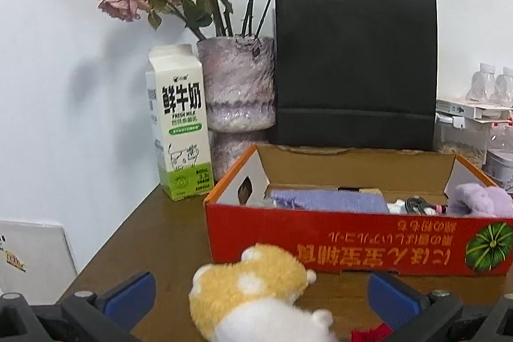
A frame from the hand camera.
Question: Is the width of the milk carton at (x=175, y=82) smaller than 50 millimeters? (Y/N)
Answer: N

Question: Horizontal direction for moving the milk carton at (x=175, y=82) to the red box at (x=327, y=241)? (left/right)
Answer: right

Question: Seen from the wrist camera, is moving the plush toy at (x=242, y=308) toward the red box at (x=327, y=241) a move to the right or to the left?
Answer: right

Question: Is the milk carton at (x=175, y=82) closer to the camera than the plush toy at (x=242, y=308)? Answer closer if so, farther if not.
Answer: farther

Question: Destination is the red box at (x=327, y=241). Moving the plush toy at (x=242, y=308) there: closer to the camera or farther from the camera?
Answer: farther

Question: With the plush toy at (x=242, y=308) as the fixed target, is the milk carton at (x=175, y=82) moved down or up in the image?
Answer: down

